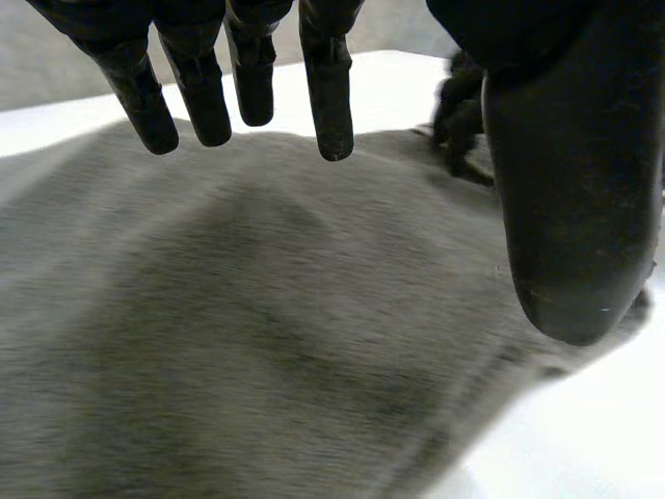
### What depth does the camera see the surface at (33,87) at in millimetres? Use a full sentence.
The camera is separated from the surface at (33,87) by 536 mm.

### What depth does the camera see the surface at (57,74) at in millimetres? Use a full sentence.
The camera is separated from the surface at (57,74) by 547 mm.

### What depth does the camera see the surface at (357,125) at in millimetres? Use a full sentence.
The camera is separated from the surface at (357,125) by 459 mm.

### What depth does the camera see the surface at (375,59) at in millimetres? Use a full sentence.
The camera is separated from the surface at (375,59) by 792 mm.

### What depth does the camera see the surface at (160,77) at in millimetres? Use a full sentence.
The camera is separated from the surface at (160,77) by 632 mm.

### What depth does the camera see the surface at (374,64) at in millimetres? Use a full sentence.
The camera is separated from the surface at (374,64) by 750 mm.

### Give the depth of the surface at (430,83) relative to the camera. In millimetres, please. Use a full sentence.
The distance from the camera to the surface at (430,83) is 606 mm.

